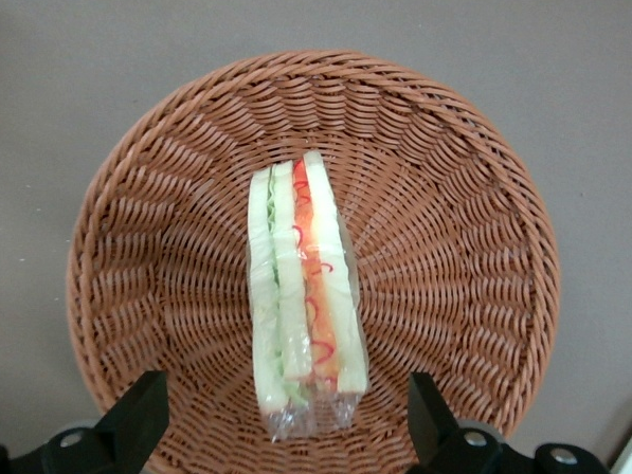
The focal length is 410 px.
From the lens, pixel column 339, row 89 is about 9.5 in away.
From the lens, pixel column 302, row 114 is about 10.3 in away.
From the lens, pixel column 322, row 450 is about 11.4 in away.
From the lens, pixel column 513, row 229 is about 9.6 in away.
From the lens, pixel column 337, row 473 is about 10.9 in away.
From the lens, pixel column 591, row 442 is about 12.1 in away.
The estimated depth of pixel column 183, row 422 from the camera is 10.8 in.
